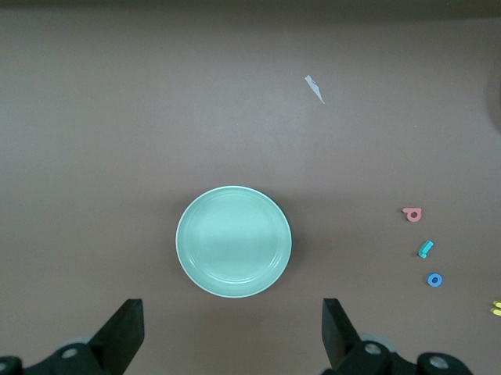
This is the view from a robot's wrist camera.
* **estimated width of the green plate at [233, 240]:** 198 mm
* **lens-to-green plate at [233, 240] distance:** 541 mm
